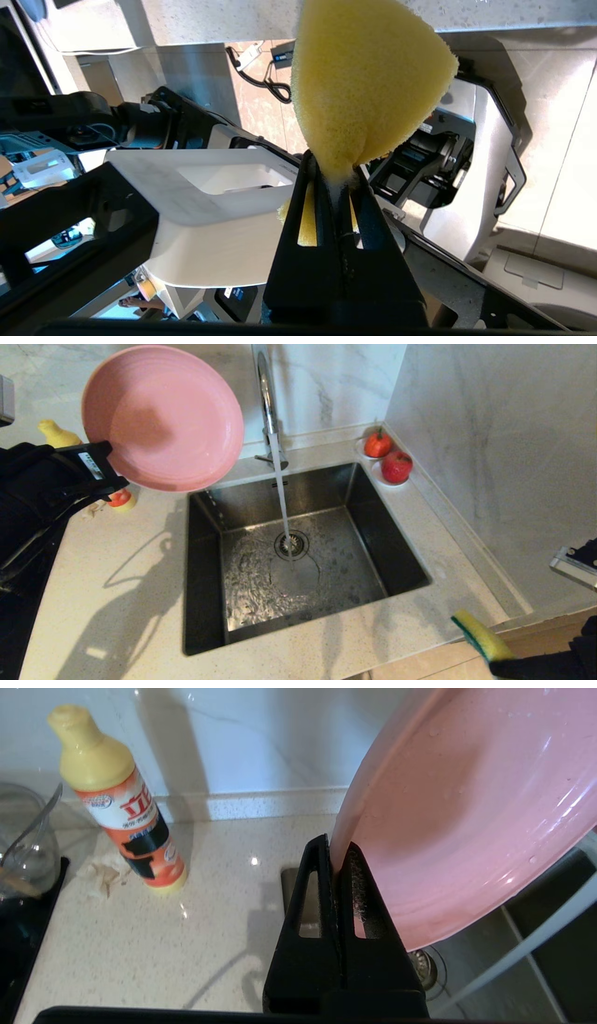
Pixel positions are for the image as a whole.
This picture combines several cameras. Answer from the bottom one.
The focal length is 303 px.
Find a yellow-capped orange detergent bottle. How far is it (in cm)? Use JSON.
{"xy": [115, 795], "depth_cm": 27.8}
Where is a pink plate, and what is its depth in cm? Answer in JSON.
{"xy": [466, 809], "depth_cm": 17.6}
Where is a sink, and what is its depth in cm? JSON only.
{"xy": [541, 967], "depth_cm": 55.8}
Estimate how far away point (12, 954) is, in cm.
33.4
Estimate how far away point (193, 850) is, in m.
0.447
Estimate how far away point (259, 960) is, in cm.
35.4
